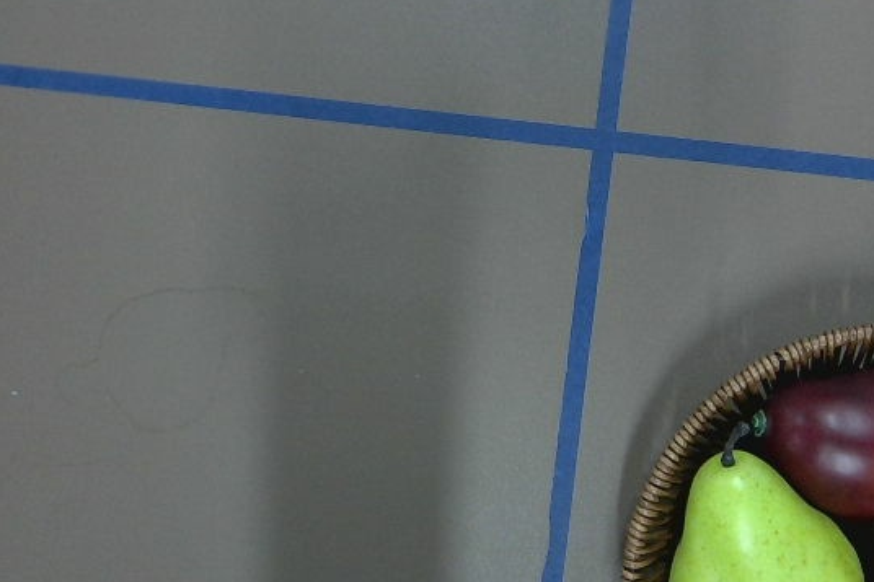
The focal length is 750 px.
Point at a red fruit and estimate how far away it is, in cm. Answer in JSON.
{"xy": [847, 432], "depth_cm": 29.4}
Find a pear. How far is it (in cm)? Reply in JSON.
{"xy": [767, 574], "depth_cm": 28.1}
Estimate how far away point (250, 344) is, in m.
0.361
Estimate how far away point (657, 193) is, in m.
0.356
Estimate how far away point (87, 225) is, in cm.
36.2
